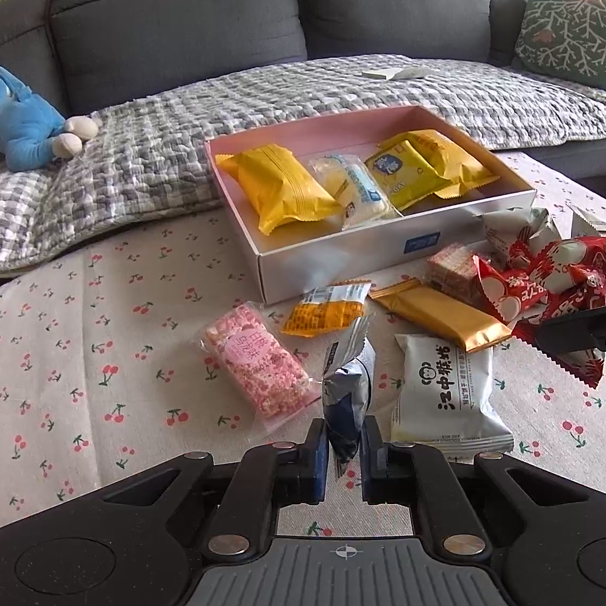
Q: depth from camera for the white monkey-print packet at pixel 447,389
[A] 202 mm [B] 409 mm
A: [A]
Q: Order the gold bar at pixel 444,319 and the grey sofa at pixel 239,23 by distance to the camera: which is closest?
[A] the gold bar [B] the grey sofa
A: [A]
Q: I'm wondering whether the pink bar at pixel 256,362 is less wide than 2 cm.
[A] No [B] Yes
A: [A]
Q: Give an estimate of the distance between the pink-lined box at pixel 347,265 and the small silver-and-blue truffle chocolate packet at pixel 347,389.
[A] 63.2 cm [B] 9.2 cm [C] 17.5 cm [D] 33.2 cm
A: [C]
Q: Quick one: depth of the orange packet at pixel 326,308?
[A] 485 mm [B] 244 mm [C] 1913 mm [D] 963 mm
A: [B]
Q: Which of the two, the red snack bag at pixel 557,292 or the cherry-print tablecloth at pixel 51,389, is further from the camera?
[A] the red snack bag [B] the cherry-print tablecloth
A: [B]
